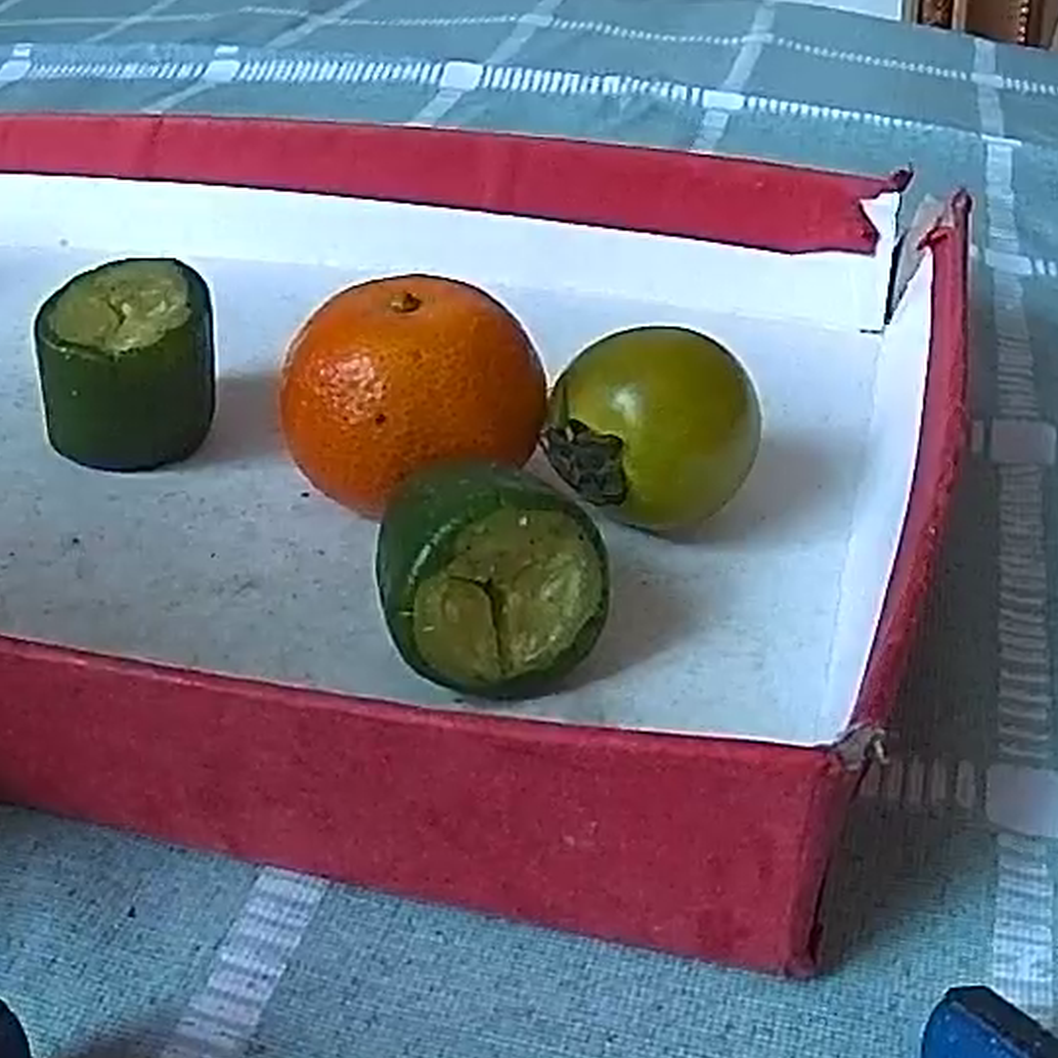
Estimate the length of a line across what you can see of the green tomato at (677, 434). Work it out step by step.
True size: about 3.3 cm
Endpoints: (562, 374), (749, 472)
Apparent size = sqrt((749 - 562)^2 + (472 - 374)^2) = 211 px
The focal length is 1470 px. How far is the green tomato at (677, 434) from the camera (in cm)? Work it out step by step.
Distance from the camera = focal length * true size / apparent size = 1470 * 3.3 / 211 = 23.0 cm
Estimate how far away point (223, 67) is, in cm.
47.9
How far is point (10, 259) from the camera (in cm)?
32.9
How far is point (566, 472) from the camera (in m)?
0.226
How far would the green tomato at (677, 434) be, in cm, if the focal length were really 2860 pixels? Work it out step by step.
Distance from the camera = focal length * true size / apparent size = 2860 * 3.3 / 211 = 44.7 cm
